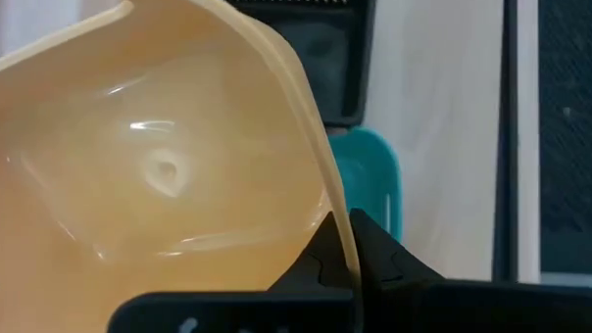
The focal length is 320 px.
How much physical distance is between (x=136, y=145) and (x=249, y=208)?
6.2 cm

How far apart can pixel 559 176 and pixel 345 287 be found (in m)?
0.616

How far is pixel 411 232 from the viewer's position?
232 mm

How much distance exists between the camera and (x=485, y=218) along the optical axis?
227 mm

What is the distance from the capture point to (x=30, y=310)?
13.4cm

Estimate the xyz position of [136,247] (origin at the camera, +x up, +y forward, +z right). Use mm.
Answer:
(-40, 159, -79)

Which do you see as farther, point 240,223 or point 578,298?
point 240,223

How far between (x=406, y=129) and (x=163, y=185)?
176 mm

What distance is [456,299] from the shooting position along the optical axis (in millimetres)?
37

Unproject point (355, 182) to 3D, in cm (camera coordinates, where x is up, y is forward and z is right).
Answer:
(-1.2, 22.8, 4.3)

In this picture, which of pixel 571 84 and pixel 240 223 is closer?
pixel 240 223

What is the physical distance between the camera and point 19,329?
0.129m

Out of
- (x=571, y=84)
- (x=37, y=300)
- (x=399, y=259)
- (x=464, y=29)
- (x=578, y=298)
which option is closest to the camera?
(x=578, y=298)

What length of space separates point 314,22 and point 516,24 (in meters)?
0.171

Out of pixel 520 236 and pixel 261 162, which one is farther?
pixel 520 236

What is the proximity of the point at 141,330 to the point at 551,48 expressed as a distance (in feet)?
2.318

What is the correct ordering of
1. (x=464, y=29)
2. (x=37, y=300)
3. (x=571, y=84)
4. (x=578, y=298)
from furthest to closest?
(x=571, y=84) → (x=464, y=29) → (x=37, y=300) → (x=578, y=298)

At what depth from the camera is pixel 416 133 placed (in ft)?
0.787

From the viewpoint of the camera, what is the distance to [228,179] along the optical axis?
0.502 ft

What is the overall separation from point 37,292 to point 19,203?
39 mm

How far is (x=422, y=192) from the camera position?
23.4 cm

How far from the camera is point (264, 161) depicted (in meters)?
0.149

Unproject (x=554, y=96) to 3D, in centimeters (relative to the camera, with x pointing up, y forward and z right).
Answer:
(11.9, 51.8, 43.8)
